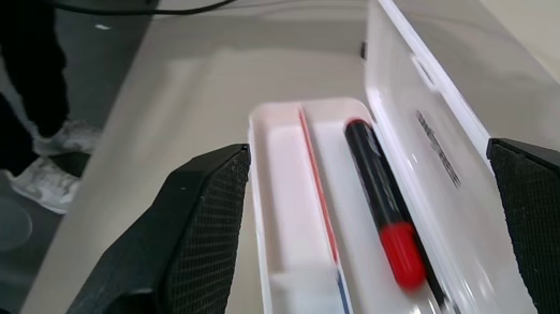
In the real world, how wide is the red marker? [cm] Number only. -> 1.9
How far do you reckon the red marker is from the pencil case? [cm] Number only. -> 4.0
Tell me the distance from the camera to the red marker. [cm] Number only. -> 24.7
